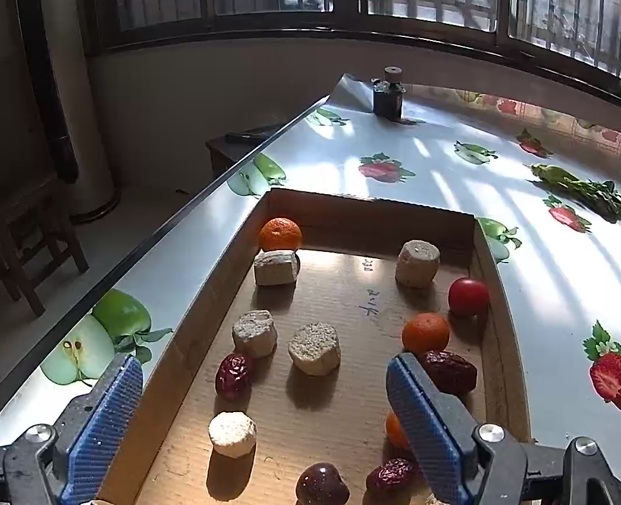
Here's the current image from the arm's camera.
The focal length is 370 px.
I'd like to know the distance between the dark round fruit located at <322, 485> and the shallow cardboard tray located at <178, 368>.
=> 10.8 centimetres
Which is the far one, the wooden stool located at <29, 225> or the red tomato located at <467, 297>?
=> the wooden stool
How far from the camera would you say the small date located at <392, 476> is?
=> 15.5 centimetres
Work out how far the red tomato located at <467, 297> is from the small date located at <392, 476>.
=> 14.3 centimetres
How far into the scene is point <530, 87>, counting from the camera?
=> 102.9 centimetres
